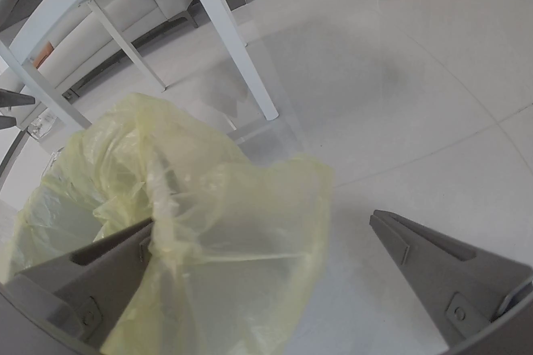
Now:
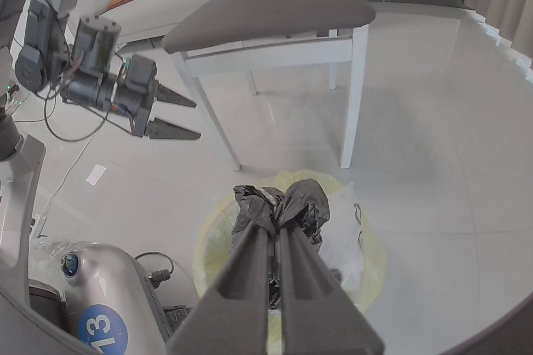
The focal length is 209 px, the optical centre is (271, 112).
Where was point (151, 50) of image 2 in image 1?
[77, 101]
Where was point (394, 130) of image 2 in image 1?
[327, 52]
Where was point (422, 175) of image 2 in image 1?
[384, 82]
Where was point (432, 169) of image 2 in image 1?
[394, 71]
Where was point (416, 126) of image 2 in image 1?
[353, 38]
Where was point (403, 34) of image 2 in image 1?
out of view
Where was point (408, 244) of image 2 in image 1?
[410, 183]
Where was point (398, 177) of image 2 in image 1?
[352, 98]
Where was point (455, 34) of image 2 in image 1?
out of view
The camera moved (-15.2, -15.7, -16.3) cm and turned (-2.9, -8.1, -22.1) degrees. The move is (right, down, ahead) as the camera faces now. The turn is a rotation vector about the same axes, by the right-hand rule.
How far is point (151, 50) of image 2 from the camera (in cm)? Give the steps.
Same point in image 1: (77, 101)
Lens distortion: too large to triangulate
Estimated depth ≈ 162.7 cm
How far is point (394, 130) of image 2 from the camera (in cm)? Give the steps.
Same point in image 1: (327, 52)
Lens distortion: too large to triangulate
Estimated depth ≈ 63.1 cm
